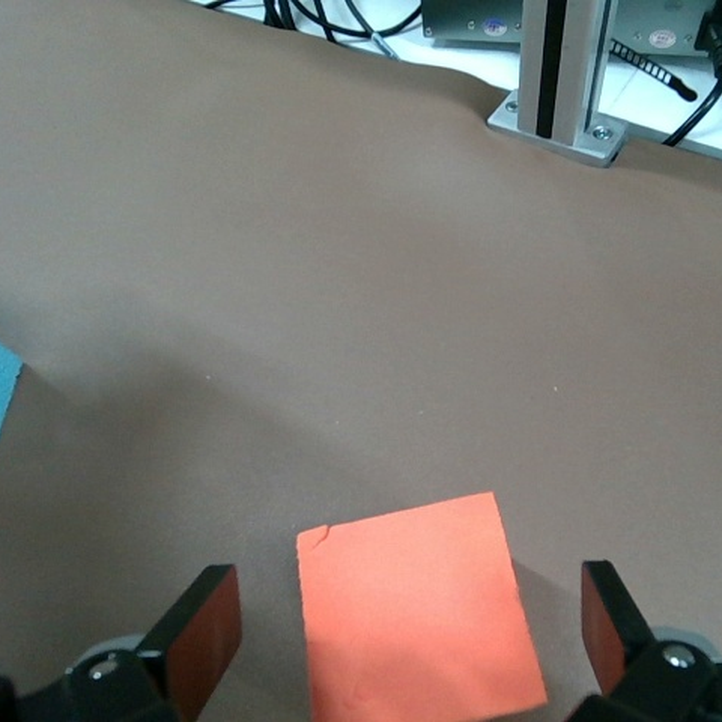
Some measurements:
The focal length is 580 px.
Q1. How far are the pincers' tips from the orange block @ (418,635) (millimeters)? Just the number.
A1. 16

